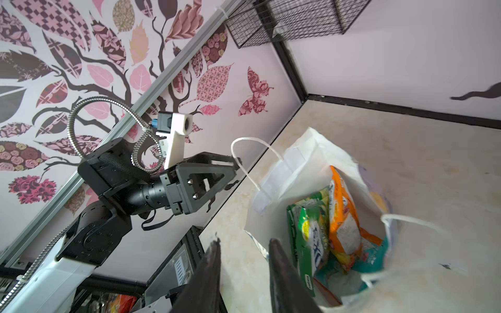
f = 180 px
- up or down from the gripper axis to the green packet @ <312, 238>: down
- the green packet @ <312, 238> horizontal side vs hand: right
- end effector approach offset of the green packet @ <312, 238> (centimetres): 12.1
